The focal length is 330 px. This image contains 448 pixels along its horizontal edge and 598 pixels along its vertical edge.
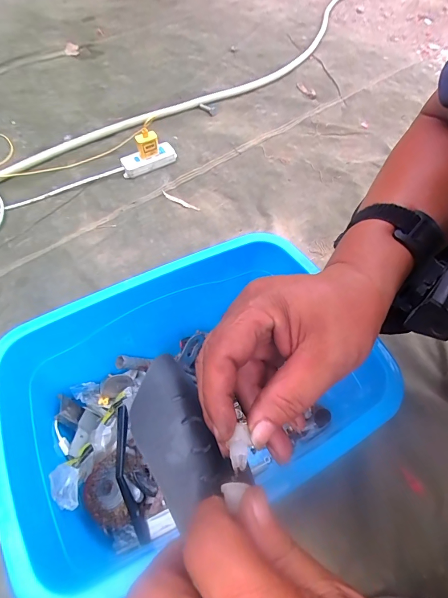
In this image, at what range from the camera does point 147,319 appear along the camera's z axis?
50.4 cm

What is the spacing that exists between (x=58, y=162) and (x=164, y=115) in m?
0.33

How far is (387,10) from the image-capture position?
142.6 centimetres

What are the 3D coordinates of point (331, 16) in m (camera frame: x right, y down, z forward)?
(0.446, -1.167, 1.367)

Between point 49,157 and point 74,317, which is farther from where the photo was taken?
point 49,157

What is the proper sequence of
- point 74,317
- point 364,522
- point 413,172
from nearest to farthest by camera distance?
point 413,172, point 74,317, point 364,522

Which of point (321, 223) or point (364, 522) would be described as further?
point (321, 223)

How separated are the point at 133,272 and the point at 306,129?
25.78 inches

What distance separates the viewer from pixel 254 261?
0.47m

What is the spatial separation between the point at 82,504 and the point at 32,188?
717mm

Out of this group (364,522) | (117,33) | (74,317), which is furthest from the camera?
(117,33)

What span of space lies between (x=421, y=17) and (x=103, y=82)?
1.35 m

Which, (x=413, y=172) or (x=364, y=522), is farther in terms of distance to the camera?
(x=364, y=522)

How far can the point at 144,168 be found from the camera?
832 millimetres

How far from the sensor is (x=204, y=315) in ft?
1.74

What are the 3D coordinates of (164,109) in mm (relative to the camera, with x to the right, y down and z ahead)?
(-167, -537, 938)

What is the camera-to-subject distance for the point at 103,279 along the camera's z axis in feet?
2.25

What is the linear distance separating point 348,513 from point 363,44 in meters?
1.49

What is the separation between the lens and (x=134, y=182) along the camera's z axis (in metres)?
0.84

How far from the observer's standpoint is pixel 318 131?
93.4 cm

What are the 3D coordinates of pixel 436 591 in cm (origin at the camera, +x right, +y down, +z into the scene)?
(25.8, 35.7, 40.3)

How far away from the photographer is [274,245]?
0.46 metres

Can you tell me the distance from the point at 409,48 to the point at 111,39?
111.7cm
